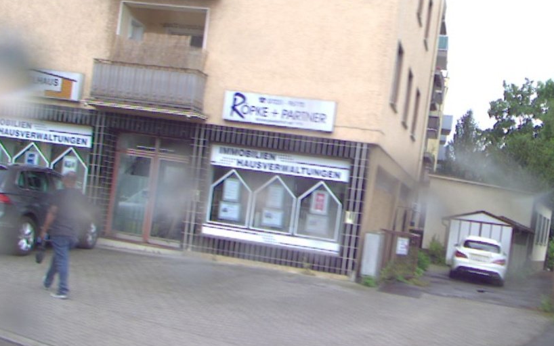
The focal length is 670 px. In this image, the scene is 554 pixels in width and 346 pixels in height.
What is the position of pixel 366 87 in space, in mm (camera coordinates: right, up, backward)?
(2022, 1834, -14981)

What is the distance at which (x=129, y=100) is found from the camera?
1603cm

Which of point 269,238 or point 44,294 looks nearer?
point 44,294

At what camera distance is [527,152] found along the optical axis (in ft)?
170

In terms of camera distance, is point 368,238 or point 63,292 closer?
point 63,292

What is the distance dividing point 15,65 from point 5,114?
121 centimetres

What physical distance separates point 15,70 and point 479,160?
1741 inches

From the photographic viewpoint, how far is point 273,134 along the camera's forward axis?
50.9 ft

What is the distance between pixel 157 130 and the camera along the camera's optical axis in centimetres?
1639

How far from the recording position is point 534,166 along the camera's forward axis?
5178 centimetres

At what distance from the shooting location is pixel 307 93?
15.3 metres

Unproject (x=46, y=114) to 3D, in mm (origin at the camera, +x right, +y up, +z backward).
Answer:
(-5595, 1337, -17244)

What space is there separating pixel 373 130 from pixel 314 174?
5.57 ft

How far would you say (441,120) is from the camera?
55.8 meters

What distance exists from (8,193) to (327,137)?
6.57 m

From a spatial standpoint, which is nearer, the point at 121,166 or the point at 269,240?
the point at 269,240

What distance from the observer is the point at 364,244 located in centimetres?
1583

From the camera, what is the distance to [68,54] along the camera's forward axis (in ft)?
56.5

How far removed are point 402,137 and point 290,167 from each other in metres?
4.58

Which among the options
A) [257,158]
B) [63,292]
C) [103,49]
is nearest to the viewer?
[63,292]

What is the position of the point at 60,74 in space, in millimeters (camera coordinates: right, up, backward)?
(-5172, 2261, -17074)

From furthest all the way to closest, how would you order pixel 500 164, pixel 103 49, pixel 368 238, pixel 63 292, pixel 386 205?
1. pixel 500 164
2. pixel 386 205
3. pixel 103 49
4. pixel 368 238
5. pixel 63 292

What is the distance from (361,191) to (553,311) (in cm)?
501
